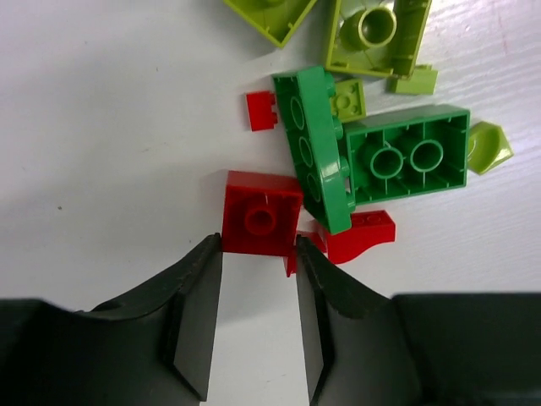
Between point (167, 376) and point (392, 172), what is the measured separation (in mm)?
106

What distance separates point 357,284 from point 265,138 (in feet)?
0.269

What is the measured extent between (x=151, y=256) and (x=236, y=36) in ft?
0.375

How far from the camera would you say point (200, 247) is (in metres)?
0.129

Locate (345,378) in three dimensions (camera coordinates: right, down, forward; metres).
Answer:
(0.013, 0.032, 0.060)

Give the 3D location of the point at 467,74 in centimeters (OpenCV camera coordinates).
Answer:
(8.1, -5.4, 13.8)

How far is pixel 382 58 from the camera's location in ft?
0.428

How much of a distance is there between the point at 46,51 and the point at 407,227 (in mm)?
179

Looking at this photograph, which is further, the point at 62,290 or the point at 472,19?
the point at 62,290

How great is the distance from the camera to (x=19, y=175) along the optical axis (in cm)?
15.5

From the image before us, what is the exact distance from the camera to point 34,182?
0.156 m

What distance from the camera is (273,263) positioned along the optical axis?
17.6cm

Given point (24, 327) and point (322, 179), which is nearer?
point (24, 327)

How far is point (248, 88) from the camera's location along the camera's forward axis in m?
0.140

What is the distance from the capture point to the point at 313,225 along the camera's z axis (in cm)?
16.4

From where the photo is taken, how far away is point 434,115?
0.123m

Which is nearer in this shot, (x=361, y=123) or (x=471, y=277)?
(x=361, y=123)

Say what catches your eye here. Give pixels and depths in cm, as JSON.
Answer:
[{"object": "square red brick", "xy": [262, 211], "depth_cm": 14.5}]
